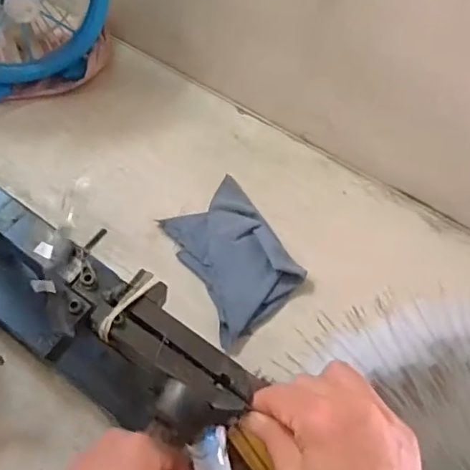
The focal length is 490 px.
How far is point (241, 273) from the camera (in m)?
0.53
